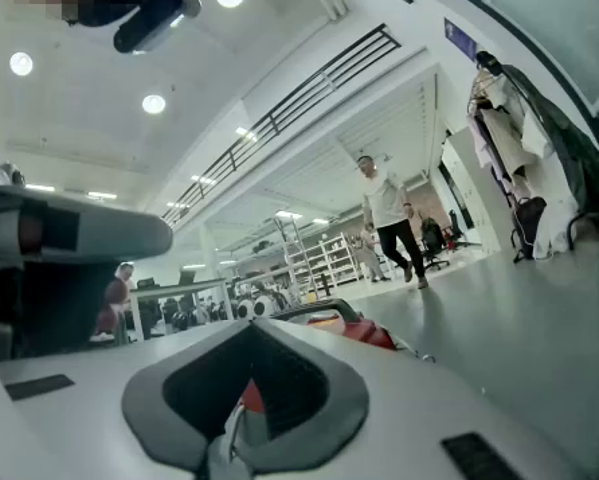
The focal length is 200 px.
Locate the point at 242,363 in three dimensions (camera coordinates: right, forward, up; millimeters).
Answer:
(-27, 98, -67)

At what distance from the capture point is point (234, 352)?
92 mm

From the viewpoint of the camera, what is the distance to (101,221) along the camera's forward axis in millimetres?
67

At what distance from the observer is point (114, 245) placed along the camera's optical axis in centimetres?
7.2

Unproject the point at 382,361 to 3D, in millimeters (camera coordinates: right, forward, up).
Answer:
(31, 70, -44)

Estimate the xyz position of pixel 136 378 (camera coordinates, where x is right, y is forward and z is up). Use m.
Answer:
(-0.053, 0.050, -0.051)

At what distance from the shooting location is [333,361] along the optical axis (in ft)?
0.233

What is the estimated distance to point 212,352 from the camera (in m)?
0.077

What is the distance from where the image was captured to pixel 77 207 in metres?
0.057

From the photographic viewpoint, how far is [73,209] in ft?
0.183

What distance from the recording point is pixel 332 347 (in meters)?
0.081

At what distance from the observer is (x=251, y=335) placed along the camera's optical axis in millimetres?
101
